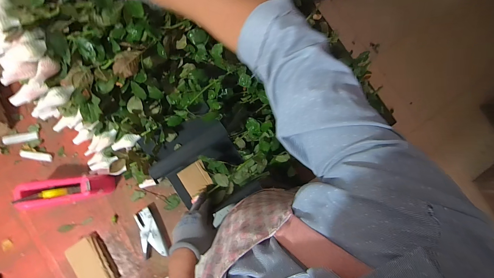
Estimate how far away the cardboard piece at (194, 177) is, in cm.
67.6
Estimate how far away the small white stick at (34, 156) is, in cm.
70.8
